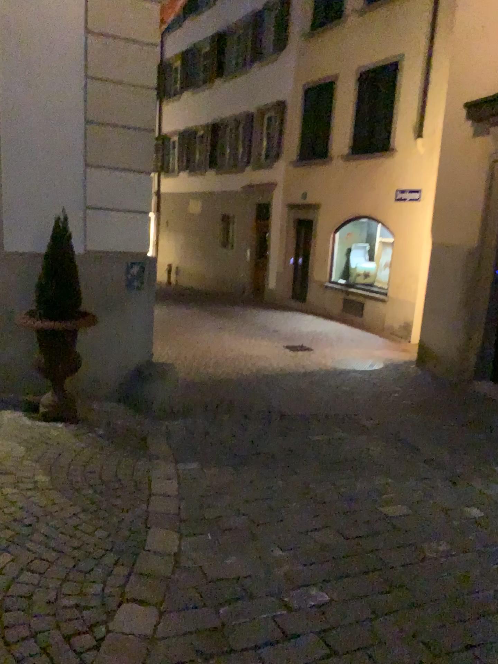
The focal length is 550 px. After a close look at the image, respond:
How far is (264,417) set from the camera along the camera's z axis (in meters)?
4.64

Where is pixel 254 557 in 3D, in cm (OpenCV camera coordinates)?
(3, 105, 249)

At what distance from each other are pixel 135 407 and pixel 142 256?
4.05 feet

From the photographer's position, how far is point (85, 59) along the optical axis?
4055mm

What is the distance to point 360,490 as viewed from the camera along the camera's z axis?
3.28m

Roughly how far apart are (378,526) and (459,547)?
1.28ft

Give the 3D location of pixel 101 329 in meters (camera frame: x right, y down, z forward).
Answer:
(-1.20, 0.04, 4.49)

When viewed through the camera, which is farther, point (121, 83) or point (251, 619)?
point (121, 83)

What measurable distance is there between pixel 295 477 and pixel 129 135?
2.85 metres

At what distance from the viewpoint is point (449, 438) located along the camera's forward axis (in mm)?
4328

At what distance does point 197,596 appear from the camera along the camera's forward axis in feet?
7.18

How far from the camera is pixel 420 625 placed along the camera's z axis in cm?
210

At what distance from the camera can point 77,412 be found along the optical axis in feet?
13.3

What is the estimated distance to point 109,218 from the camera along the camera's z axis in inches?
172

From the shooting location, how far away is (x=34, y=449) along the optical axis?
329 centimetres

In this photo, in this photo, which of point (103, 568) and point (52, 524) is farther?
point (52, 524)

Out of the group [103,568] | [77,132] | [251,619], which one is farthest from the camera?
[77,132]

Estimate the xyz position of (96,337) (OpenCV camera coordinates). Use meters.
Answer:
(-1.24, 0.10, 4.50)

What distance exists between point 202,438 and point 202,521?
4.12 feet

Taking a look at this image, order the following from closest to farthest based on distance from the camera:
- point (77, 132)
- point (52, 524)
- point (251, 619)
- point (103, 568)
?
point (251, 619), point (103, 568), point (52, 524), point (77, 132)

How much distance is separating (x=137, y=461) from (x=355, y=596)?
5.34 ft

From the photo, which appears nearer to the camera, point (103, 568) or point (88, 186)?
point (103, 568)

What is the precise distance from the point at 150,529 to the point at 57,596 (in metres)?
0.63
